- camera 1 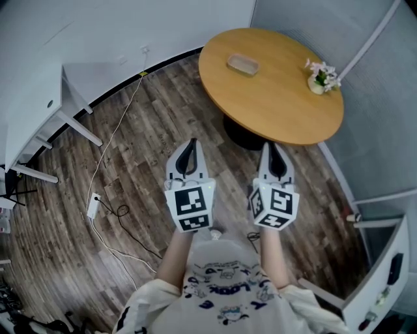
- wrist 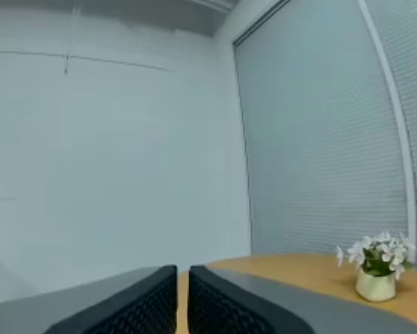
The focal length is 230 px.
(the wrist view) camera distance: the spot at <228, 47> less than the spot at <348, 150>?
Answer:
No.
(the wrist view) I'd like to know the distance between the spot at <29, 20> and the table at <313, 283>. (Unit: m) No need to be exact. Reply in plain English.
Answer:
Approximately 2.3 m.
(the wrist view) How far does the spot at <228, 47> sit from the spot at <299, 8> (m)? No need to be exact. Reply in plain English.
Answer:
Around 0.7 m, point to point.
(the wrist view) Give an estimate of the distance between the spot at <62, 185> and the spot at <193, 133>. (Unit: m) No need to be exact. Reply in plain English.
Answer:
Around 1.0 m, point to point.
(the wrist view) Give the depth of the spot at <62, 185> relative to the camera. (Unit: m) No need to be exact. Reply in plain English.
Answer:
The depth is 1.3 m.
